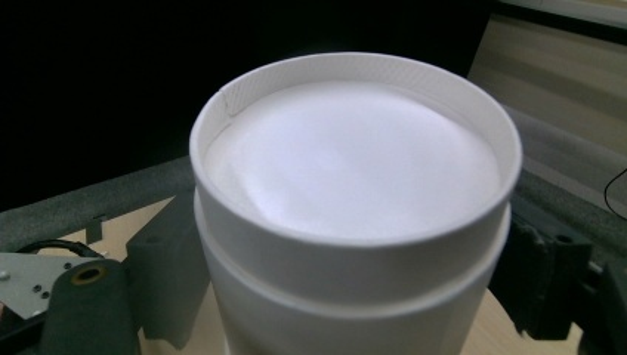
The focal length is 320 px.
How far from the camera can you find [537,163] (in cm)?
161.7

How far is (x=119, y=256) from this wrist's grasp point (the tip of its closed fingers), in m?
0.436

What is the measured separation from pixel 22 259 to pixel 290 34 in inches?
32.35

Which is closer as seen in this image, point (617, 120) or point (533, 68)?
point (617, 120)

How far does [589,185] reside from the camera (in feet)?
4.738

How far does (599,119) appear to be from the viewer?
123.6cm

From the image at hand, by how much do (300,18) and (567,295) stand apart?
93.7 cm

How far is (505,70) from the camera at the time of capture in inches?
58.10

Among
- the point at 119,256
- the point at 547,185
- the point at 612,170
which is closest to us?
the point at 119,256

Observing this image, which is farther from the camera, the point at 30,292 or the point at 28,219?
the point at 28,219

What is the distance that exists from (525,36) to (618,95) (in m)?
0.413

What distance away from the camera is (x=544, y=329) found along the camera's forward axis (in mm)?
72

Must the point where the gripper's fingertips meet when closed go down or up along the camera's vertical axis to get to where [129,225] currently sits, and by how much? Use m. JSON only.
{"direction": "down", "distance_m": 0.066}

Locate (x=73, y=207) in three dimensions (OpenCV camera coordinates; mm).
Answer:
(-985, 127, 1311)

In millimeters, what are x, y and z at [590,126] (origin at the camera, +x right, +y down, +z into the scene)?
(1104, -201, 1267)

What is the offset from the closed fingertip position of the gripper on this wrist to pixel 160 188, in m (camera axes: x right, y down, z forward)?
(-0.680, 0.044, 1.298)

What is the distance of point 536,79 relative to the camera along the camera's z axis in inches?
54.26

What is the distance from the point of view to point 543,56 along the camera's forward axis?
4.350ft

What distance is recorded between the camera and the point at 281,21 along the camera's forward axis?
0.863 metres

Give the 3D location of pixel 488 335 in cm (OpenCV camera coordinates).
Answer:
(19.0, 17.1, 34.5)

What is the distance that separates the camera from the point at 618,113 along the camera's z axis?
1.181 meters

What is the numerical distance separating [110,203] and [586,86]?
6.490ft

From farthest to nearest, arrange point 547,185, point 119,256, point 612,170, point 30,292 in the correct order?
point 547,185
point 612,170
point 119,256
point 30,292

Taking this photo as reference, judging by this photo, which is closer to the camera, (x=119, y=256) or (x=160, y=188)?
(x=119, y=256)

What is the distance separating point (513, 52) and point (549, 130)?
554mm

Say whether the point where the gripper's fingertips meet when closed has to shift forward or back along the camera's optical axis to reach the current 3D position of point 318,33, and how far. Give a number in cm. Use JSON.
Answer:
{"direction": "forward", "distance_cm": 81.2}

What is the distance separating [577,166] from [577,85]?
448 millimetres
